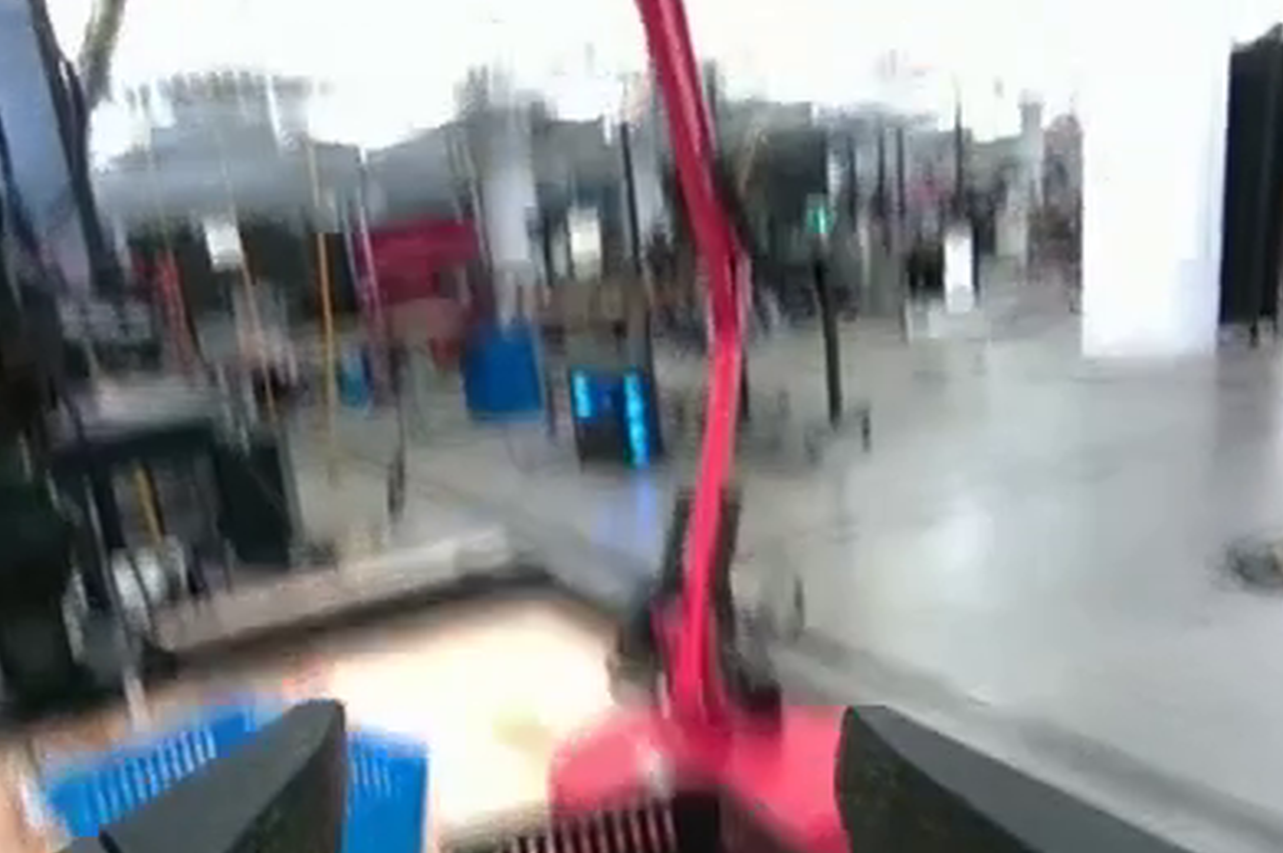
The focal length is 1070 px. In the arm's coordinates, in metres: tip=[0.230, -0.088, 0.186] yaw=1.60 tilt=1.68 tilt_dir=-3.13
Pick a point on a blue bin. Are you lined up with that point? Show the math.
Blue bin: pixel (378, 805)
Where the gripper would land, going straight down: below the image
Offset right in the image ≈ -0.079 m
Offset up in the image ≈ 0.304 m
Image right, in the arm's axes = (cos(yaw), sin(yaw)) = (cos(1.60), sin(1.60)) = (-0.029, 1.000)
Image up, in the arm's axes = (-sin(yaw), cos(yaw)) = (-1.000, -0.029)
Move = offset right × image right + offset up × image up = -0.079 × (-0.029, 1.000) + 0.304 × (-1.000, -0.029) = (-0.302, -0.088) m
New position = tip + move = (0.230, -0.088) + (-0.302, -0.088) = (-0.072, -0.176) m
Length of the move = √((-0.302)² + (-0.088)²) = 0.315 m
Lined up (within 0.02 m)? 0.315 ≥ 0.02, so no
